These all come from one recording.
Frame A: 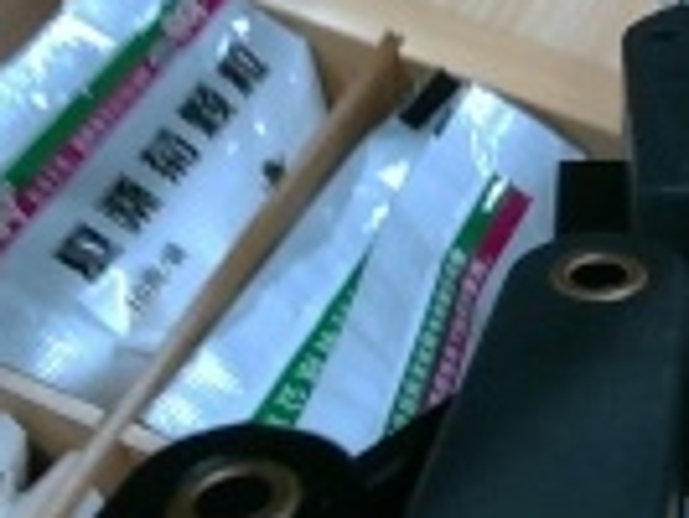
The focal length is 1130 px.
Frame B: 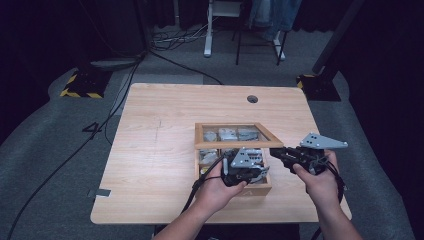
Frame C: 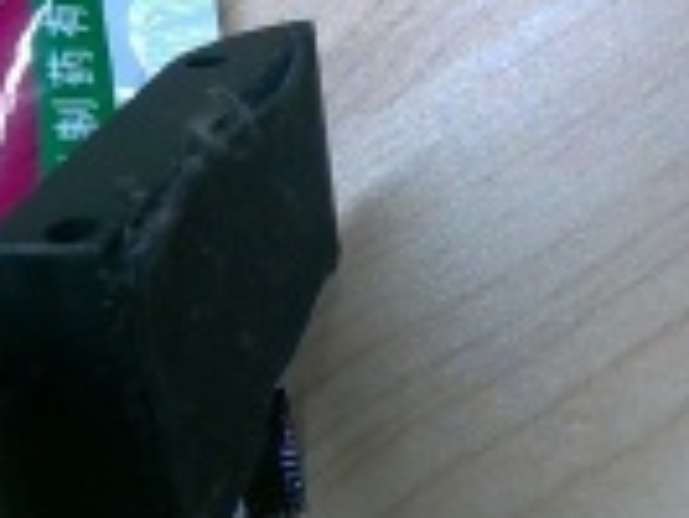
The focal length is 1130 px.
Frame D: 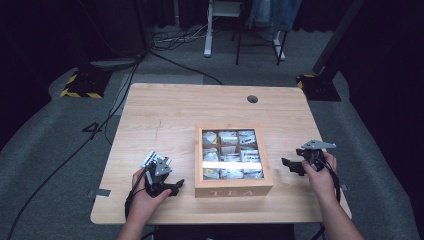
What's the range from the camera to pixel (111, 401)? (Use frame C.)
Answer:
7.1 cm
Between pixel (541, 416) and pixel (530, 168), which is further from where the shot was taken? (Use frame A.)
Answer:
pixel (530, 168)
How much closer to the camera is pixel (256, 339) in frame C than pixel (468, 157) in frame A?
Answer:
8.8 cm
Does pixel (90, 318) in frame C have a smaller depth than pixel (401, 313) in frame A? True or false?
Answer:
true
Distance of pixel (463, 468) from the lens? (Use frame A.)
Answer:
6.3 cm
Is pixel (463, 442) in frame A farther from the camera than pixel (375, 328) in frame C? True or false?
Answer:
false
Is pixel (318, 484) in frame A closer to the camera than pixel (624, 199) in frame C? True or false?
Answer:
true
